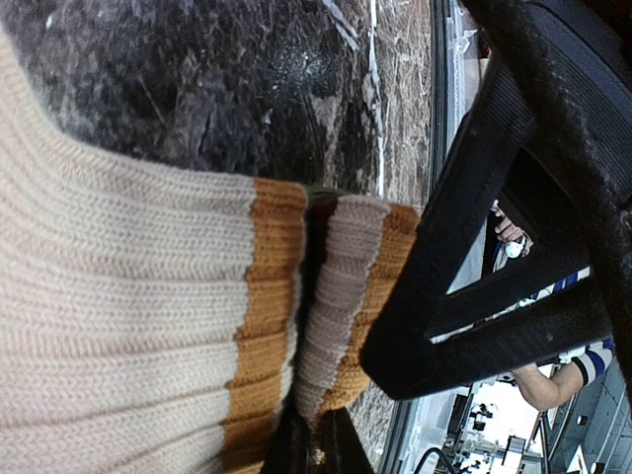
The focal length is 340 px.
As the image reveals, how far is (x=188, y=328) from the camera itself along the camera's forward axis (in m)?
0.053

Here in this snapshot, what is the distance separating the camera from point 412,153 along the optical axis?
0.171m

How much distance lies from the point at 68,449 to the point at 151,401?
0.017 metres

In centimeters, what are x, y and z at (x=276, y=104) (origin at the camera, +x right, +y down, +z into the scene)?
(-0.8, -3.2, 7.7)

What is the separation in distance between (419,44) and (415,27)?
0.038 ft

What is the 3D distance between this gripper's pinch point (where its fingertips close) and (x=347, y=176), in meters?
0.078

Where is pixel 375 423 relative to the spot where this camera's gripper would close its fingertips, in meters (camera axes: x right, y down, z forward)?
(0.037, 0.052, 0.081)

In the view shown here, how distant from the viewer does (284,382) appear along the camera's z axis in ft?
0.243

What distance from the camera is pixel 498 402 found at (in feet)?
8.452

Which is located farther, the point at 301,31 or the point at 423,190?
the point at 423,190

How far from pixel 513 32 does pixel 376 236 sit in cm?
5.0

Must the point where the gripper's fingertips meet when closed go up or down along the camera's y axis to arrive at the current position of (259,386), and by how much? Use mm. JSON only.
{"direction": "up", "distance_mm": 23}

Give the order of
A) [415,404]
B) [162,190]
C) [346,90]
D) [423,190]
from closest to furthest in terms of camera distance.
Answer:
[162,190]
[346,90]
[423,190]
[415,404]

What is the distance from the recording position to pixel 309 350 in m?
0.078

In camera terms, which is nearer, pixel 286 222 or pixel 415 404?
pixel 286 222

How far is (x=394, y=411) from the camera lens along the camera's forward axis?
20.5cm

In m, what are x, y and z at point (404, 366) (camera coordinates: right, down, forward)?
(0.020, 0.027, 0.066)

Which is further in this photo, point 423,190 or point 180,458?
point 423,190

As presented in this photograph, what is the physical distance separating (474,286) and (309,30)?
0.093 metres

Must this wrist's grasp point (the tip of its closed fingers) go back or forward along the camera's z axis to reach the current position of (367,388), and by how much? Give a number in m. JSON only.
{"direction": "forward", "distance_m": 0.059}

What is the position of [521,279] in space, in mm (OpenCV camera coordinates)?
(69, 13, 94)

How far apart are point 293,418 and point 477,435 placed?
3436 millimetres

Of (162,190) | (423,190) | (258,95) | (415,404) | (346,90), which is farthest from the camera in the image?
(415,404)

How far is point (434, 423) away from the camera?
37.1cm

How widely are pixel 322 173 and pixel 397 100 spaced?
77 mm

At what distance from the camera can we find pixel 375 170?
0.430ft

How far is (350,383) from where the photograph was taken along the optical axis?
0.262 ft
